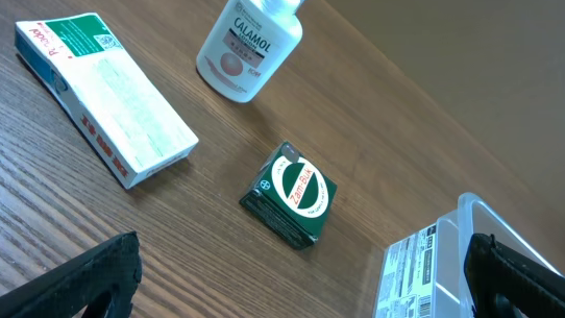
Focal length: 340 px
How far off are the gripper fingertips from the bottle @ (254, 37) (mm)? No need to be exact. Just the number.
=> 200
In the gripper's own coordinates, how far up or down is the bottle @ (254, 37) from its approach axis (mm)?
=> 23 up
